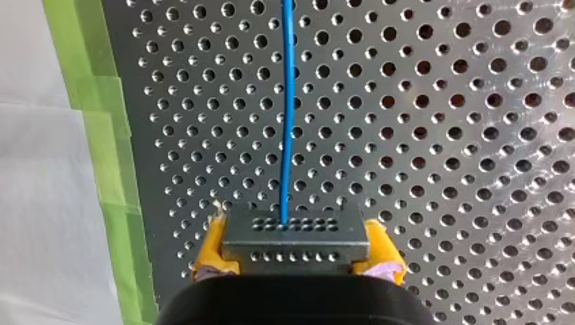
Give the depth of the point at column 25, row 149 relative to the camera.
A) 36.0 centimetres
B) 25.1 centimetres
A) 36.0 centimetres
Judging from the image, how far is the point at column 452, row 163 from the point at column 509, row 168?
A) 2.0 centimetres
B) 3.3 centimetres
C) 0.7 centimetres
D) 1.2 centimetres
B) 3.3 centimetres
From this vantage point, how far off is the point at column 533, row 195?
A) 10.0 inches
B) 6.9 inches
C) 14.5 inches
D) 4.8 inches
A) 10.0 inches
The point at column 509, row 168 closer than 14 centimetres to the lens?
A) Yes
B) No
B) No
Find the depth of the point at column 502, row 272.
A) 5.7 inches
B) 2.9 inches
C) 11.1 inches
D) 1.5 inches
C) 11.1 inches
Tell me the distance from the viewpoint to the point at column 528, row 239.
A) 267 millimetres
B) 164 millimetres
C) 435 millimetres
A) 267 millimetres
